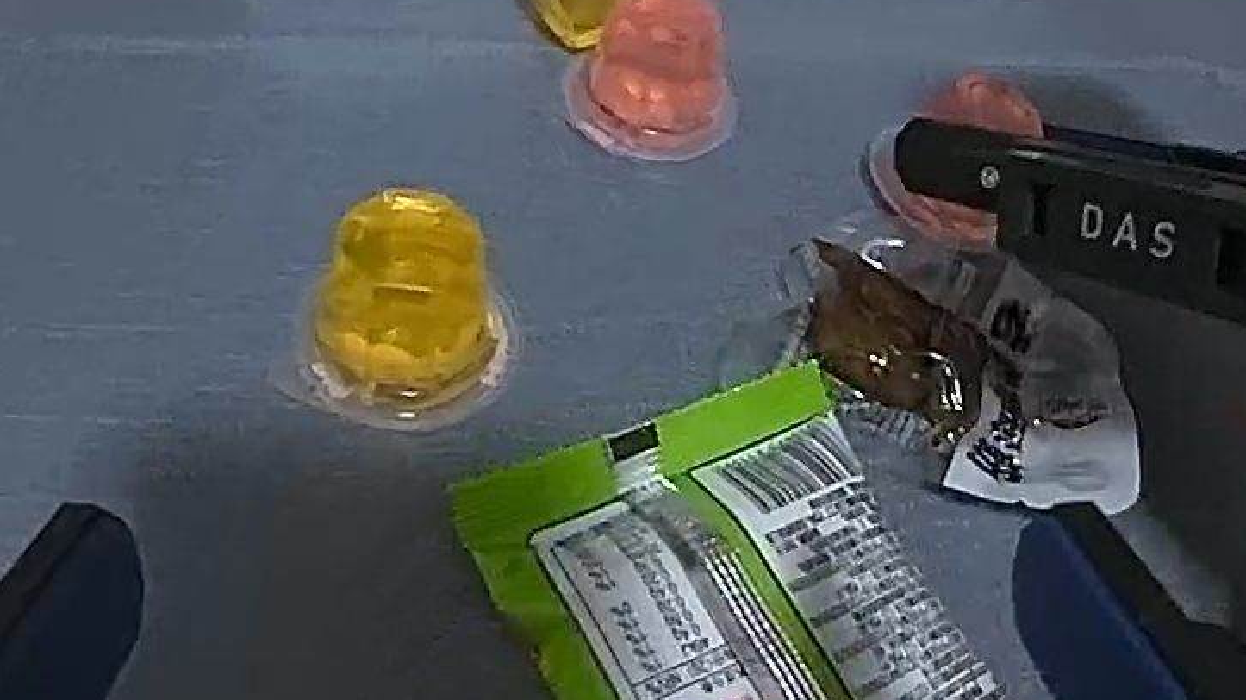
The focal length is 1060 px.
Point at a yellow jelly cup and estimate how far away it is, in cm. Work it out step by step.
Location: (409, 295)
Opposite edges: (314, 301), (497, 301)
Span in pixels = 497 − 314 = 183 px
Physical span ≈ 3.6 cm
Depth = focal length × physical span / span in pixels = 1060 × 3.6 / 183 = 20.9 cm
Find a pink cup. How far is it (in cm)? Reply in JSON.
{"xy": [659, 62], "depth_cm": 26.2}
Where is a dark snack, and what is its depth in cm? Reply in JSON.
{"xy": [952, 356], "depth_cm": 22.0}
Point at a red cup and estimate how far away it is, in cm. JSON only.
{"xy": [978, 102], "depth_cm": 25.3}
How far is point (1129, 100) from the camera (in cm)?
32.7
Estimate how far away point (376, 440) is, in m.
0.198
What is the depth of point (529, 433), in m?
0.205
